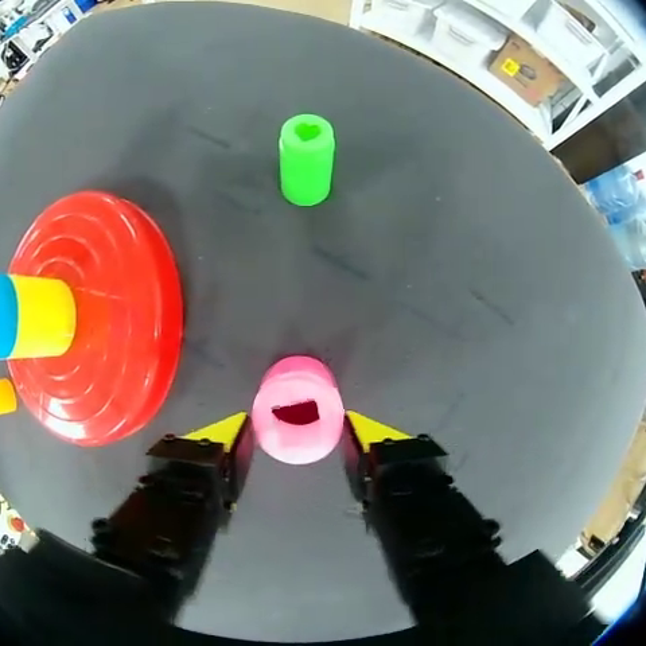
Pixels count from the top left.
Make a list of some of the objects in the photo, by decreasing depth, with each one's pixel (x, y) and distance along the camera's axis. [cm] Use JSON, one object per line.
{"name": "red plate", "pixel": [119, 369], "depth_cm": 12.8}
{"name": "green cylinder", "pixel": [306, 143], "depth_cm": 10.2}

